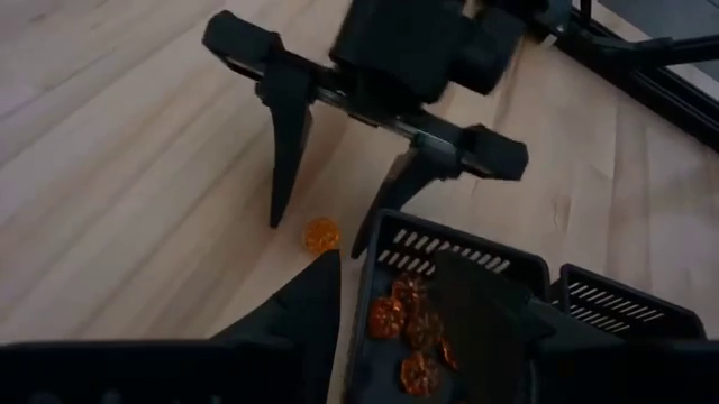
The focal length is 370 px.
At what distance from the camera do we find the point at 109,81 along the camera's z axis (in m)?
0.24

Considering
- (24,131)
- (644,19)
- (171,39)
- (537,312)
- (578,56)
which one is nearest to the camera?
(537,312)

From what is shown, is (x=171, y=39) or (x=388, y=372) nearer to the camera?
(x=388, y=372)

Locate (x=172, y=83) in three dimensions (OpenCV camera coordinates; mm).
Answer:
(-132, -85, 252)

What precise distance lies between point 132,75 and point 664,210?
0.50m

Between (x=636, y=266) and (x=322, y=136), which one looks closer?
(x=322, y=136)

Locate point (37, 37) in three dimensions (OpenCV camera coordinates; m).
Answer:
(-0.211, -0.109, 0.234)

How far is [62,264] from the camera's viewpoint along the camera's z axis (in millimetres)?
185

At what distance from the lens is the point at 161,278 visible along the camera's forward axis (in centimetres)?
19.7

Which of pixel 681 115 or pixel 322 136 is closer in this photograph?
pixel 322 136

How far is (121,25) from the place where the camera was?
25.9 cm

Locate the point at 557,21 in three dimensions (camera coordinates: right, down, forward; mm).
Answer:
(233, -218, 428)

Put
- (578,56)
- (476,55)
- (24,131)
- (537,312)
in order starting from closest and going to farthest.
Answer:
1. (537,312)
2. (476,55)
3. (24,131)
4. (578,56)

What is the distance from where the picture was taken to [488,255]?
224mm

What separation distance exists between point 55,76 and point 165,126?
0.07 metres

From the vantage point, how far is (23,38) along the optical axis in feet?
0.76

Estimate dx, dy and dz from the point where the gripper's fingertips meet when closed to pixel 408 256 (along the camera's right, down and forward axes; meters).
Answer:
(0.019, 0.014, 0.124)

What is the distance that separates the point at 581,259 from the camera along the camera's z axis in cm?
30.5

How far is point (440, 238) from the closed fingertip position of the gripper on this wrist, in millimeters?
115

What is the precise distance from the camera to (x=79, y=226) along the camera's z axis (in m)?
0.20

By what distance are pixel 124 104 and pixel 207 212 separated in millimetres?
93

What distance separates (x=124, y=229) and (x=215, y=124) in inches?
3.54

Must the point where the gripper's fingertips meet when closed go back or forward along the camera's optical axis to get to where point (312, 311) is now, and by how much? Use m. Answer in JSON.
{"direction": "back", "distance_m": 0.042}

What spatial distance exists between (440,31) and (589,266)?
254mm

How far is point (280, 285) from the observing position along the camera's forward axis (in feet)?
0.71

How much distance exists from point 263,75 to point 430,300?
168mm

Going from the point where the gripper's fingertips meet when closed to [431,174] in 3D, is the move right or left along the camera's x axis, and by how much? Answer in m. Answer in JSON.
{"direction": "right", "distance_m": 0.029}
